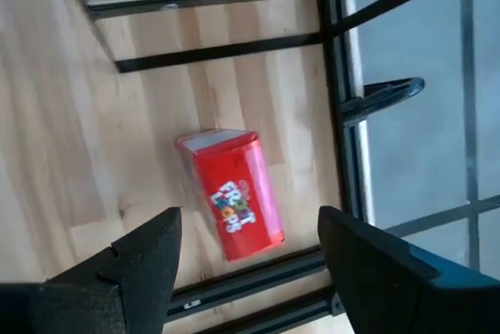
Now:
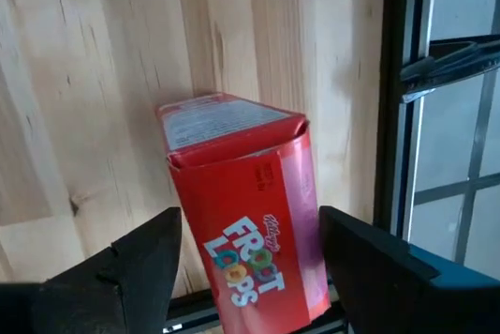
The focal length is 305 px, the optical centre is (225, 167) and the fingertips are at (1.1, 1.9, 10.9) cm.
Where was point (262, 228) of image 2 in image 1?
[240, 187]
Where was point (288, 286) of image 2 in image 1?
[257, 220]
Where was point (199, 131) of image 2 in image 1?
[203, 144]
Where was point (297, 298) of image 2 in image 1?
[262, 228]
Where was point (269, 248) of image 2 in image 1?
[244, 198]
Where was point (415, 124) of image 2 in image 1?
[358, 142]
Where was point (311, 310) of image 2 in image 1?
[270, 236]
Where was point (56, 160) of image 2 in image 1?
[111, 180]
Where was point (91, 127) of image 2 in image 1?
[133, 157]
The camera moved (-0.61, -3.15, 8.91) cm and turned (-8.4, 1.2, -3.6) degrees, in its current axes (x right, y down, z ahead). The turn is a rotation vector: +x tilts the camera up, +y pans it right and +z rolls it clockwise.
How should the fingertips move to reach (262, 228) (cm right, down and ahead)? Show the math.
In image 1: (240, 187)
Lens distortion: small
With the camera's turn undone = (240, 187) rotated by (8.4, -1.2, 3.6) degrees = (234, 143)
Shift in y = 143 - 228 = -85 px
Pixels from centre = 143 - 167 = -24 px
Depth = (focal length × move down - pixels from centre × move ahead) / shift = (305 × (-3.15) - (-24) × 8.91) / (-85) = (-960.75 - (-213.84)) / (-85) = -746.91 / (-85) = 8.8 cm
Right of the camera = (x - centre x) × depth / focal length = (262 - 225) × 8.8 / 305 = 1.1 cm
Down from the camera = (y - centre y) × depth / focal length = (228 - 167) × 8.8 / 305 = 1.8 cm
Offset = (right, down, depth) - fingertips = (1.1, 1.8, 8.8) - (1.1, 1.9, 10.9) = (0.0, -0.1, -2.1) cm
If I closed now, would that point be between the fingertips? yes
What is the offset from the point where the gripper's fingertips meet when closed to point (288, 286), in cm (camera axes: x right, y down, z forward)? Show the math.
In image 1: (257, 220)
Lens distortion: small
With the camera's turn undone = (257, 220) rotated by (8.4, -1.2, 3.6) degrees = (248, 176)
Shift in y = 176 - 286 = -110 px
Pixels from centre = 176 - 167 = 9 px
Depth = (focal length × move down - pixels from centre × move ahead) / shift = (305 × (-3.15) - 9 × 8.91) / (-110) = (-960.75 - 80.19) / (-110) = -1040.94 / (-110) = 9.5 cm
Right of the camera = (x - centre x) × depth / focal length = (288 - 225) × 9.5 / 305 = 2.0 cm
Down from the camera = (y - centre y) × depth / focal length = (286 - 167) × 9.5 / 305 = 3.7 cm
Offset = (right, down, depth) - fingertips = (2.0, 3.7, 9.5) - (1.1, 1.9, 10.9) = (0.9, 1.8, -1.4) cm
If I closed now, would that point be between the fingertips? maybe
